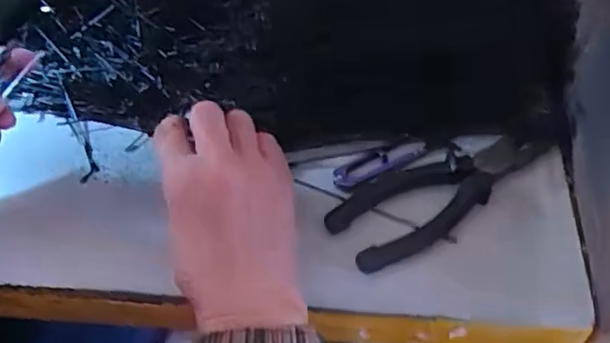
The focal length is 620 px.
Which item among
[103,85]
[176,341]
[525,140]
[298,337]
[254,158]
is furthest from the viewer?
[176,341]

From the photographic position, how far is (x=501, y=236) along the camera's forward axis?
38.6 cm

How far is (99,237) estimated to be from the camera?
41.4 centimetres

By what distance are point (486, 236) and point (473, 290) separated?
40 mm

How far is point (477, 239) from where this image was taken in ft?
1.257

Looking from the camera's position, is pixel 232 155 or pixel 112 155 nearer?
pixel 232 155

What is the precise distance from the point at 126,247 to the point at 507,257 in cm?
24.2

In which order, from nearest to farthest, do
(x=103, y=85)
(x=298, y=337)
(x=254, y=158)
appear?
(x=298, y=337)
(x=254, y=158)
(x=103, y=85)

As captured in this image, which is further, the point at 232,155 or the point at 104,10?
the point at 104,10

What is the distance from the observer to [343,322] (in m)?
0.367

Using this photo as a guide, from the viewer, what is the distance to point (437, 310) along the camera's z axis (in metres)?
0.356

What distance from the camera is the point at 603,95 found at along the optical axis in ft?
1.315

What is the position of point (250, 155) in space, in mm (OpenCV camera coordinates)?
(-30, -9, 350)

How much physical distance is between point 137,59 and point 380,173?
211mm

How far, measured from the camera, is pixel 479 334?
1.178 ft

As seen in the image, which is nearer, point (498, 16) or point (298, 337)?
point (298, 337)

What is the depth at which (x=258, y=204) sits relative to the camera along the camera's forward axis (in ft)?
1.048

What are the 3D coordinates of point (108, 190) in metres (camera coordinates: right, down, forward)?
(-0.134, 0.013, 0.423)

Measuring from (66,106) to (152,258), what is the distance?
15.1 cm

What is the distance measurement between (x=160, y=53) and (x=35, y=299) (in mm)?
206

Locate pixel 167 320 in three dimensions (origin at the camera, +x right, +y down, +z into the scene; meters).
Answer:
(-0.085, 0.092, 0.383)

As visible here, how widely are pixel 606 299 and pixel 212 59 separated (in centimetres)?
30.6

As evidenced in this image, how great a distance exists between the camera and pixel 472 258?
37.6 centimetres
